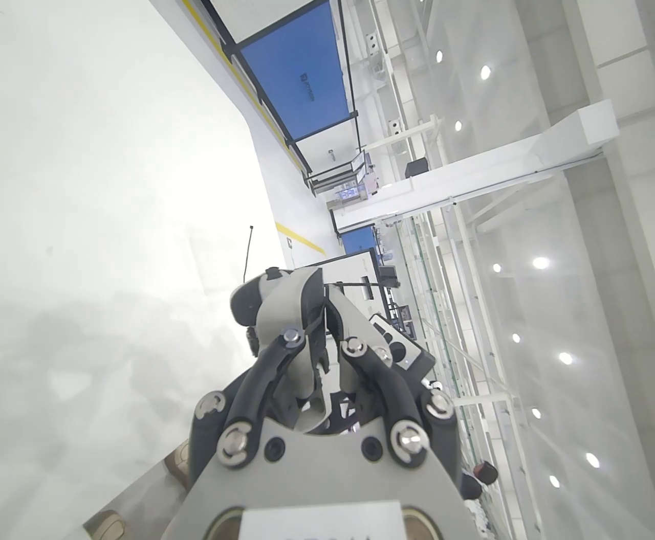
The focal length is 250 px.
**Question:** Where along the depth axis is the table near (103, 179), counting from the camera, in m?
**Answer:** 0.206 meters from the camera.

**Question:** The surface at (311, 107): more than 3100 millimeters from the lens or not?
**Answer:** No.

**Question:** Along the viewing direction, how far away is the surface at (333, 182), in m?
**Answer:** Somewhere near 3.412 meters.

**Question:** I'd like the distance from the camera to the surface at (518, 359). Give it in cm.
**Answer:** Somewhere near 342.7 centimeters.

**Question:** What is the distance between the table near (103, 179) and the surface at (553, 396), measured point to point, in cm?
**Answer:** My estimate is 442.5 centimeters.

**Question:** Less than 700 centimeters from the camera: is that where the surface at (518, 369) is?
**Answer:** Yes.

